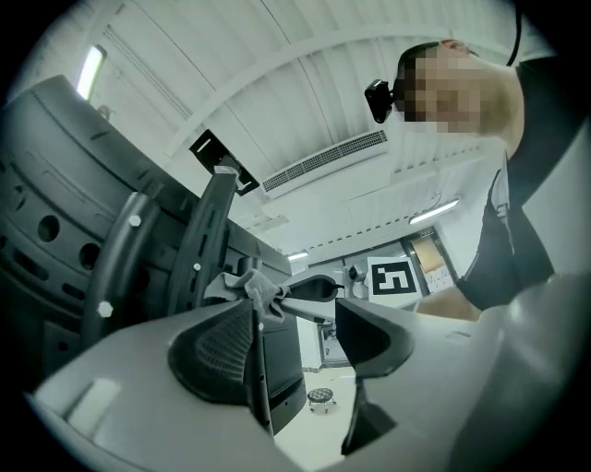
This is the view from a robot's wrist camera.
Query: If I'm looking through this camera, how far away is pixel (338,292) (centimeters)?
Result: It's 19.0 centimeters away.
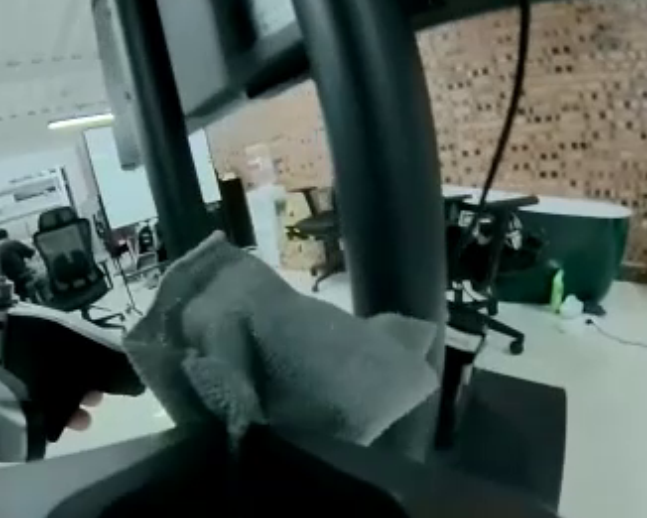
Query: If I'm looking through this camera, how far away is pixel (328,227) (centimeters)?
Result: It's 268.1 centimeters away.
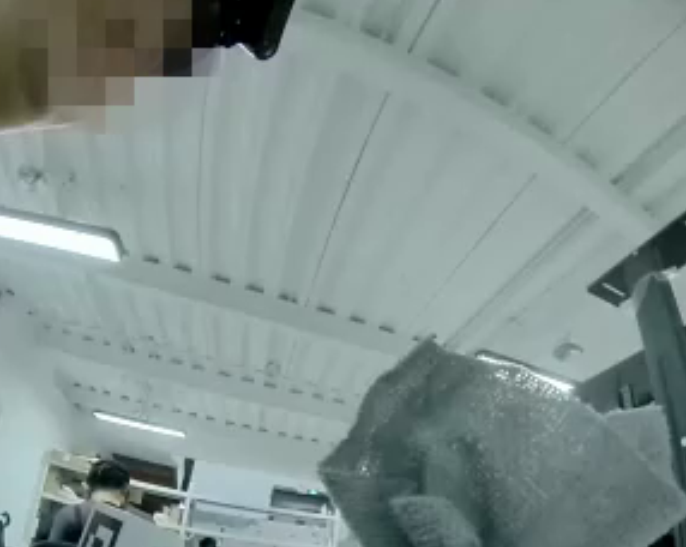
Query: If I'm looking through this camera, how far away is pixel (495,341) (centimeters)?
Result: It's 254.2 centimeters away.
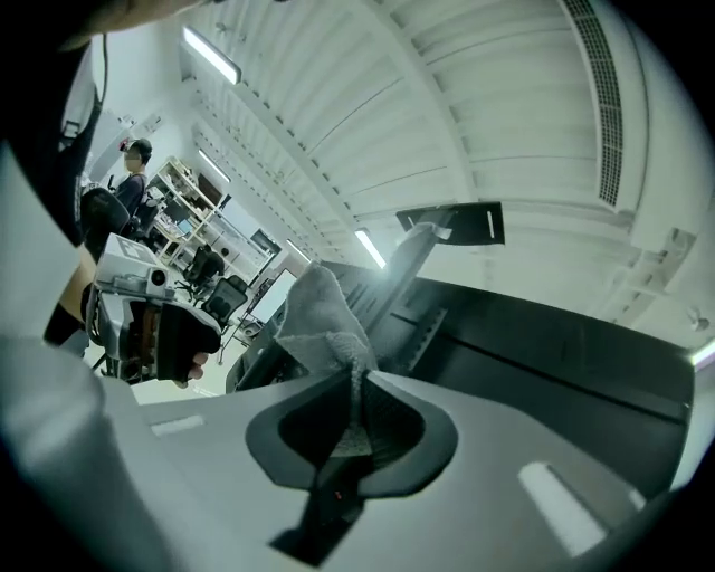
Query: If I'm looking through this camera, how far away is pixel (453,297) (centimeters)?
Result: It's 31.2 centimeters away.
